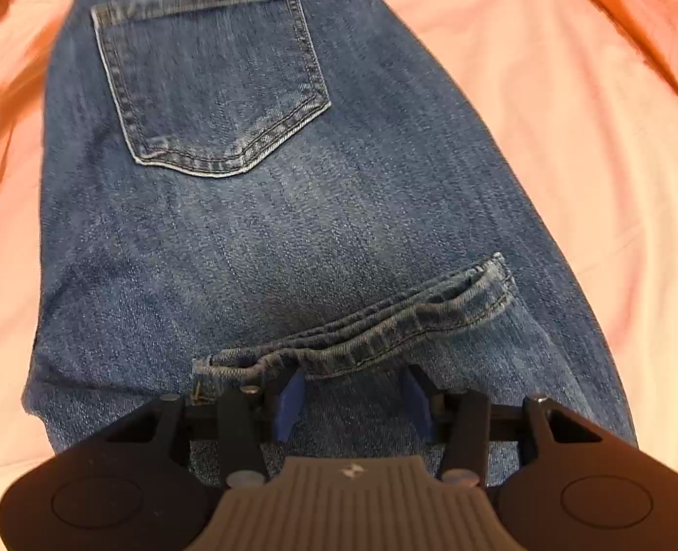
Can you tell if the point at (608, 83) is more than 0.13 metres away from the camera?
A: Yes
B: No
A: Yes
Quick sanity check: the point at (515, 204) more than 0.085 metres out from the camera?
A: No
B: Yes
B: Yes
I'd like the distance from the camera to the point at (240, 238).
A: 0.147 metres
B: 0.066 metres
C: 0.044 metres
D: 0.098 metres
A: 0.147 metres
Camera distance of the point at (491, 51)?
A: 1.074 metres
B: 0.254 metres
C: 0.123 metres
D: 0.522 metres
B: 0.254 metres
